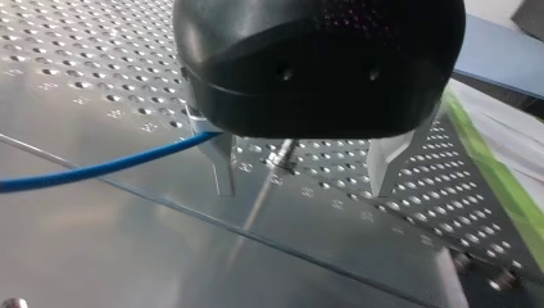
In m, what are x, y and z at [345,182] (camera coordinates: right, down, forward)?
(0.046, 0.011, 0.258)

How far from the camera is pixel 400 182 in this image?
291 mm

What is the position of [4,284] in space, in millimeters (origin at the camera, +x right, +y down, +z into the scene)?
(-85, 37, 122)

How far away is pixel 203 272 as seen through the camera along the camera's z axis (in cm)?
15.5

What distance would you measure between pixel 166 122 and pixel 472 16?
4.218 feet

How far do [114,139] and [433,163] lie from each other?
267 millimetres

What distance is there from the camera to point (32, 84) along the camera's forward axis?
0.215 m

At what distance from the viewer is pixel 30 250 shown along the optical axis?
13.5 cm

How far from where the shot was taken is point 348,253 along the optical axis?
0.200 metres

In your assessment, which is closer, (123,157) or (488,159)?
(123,157)

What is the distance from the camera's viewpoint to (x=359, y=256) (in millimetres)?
202

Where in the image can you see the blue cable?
[96,170]

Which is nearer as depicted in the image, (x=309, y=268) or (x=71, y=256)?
(x=71, y=256)

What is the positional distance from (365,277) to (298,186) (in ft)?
0.222

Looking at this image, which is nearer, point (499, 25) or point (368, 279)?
point (368, 279)

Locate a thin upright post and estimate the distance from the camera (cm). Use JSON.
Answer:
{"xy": [282, 157], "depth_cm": 24.5}

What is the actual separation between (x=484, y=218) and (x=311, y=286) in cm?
18.9

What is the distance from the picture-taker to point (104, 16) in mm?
337

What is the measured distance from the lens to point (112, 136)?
0.204 metres
